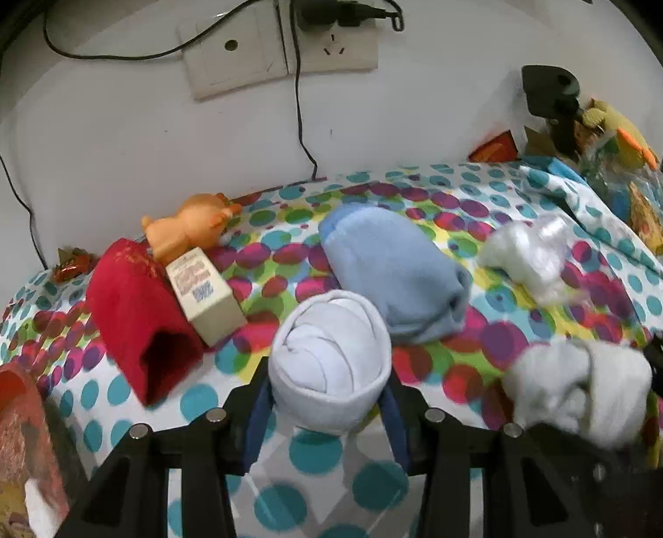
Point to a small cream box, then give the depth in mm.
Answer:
(207,296), 135 mm

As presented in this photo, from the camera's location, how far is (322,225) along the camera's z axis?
0.570 ft

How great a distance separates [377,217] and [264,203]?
0.14 metres

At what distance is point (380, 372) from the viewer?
0.309ft

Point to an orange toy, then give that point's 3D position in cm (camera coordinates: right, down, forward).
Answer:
(189, 230), at (-10.5, -3.0, 17.9)

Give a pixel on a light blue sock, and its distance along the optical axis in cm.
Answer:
[395,274], 12.4 cm

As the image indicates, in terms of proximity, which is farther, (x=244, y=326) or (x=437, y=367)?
(x=244, y=326)

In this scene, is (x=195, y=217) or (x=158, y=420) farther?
(x=195, y=217)

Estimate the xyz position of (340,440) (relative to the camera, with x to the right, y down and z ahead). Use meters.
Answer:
(0.005, 0.078, 0.105)

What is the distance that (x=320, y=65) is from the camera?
19.2 centimetres

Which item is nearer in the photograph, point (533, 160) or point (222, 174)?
point (222, 174)

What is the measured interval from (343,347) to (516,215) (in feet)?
0.75

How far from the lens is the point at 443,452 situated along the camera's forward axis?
0.184ft

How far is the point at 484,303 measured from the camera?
0.495 ft

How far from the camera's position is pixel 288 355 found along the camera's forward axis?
0.09 metres

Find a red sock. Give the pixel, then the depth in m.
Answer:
(141, 322), 0.103 m

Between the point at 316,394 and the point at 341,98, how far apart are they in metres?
0.25

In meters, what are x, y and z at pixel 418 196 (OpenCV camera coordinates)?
(0.082, -0.070, 0.241)

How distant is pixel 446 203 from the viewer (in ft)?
0.76

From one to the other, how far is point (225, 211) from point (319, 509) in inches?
7.91

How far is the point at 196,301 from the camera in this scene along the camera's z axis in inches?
5.24
